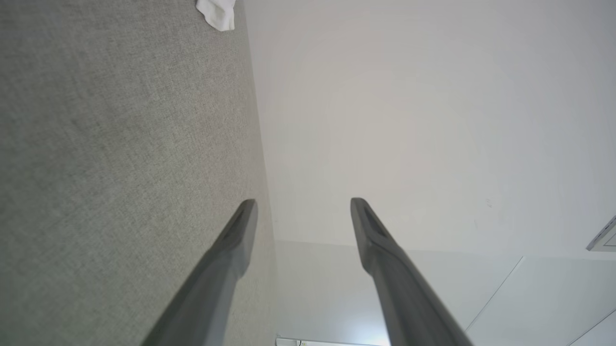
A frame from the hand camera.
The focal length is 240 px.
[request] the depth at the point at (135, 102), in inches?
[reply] Around 5.1 inches.
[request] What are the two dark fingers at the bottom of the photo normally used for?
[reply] They are normally used for gripping and picking up objects.
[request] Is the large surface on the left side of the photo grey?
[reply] Yes, the large surface on the left is grey.
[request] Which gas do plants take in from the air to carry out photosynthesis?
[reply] Plants take in carbon dioxide for photosynthesis.
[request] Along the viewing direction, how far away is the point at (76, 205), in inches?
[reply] That's 4.0 inches.
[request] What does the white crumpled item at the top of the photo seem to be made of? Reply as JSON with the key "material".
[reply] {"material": "fabric"}
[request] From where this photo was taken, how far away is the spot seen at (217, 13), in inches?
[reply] 7.7 inches, roughly.
